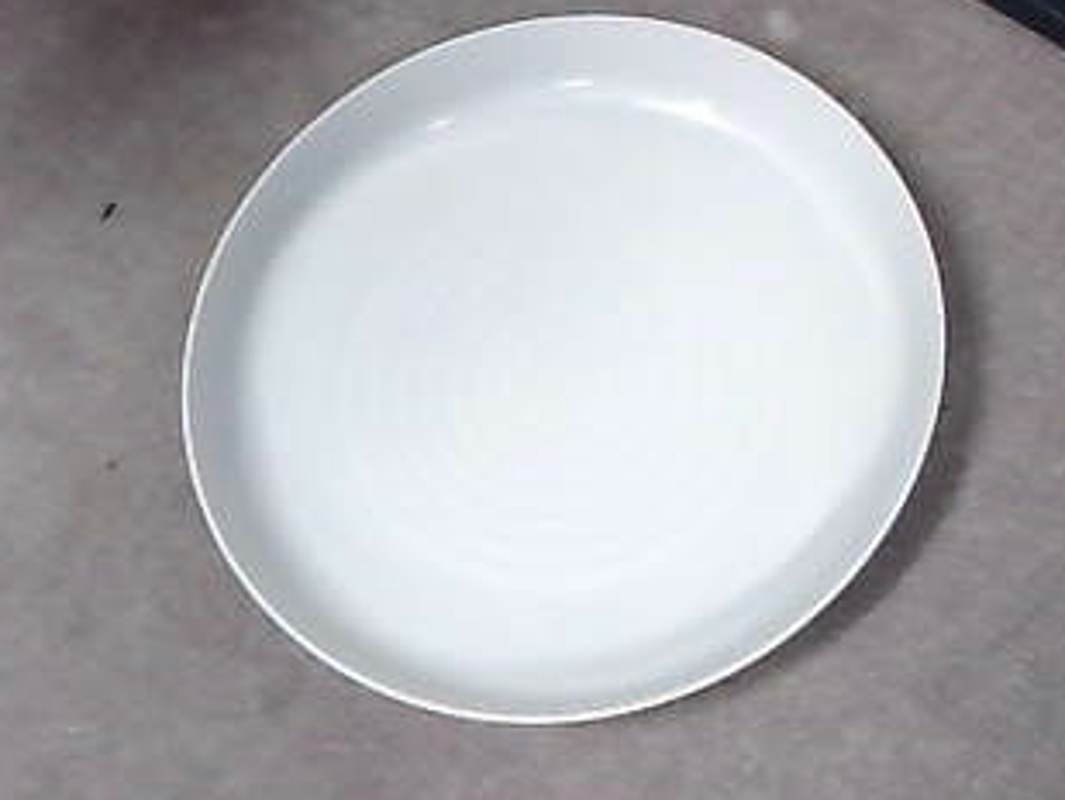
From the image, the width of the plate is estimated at 19 cm.
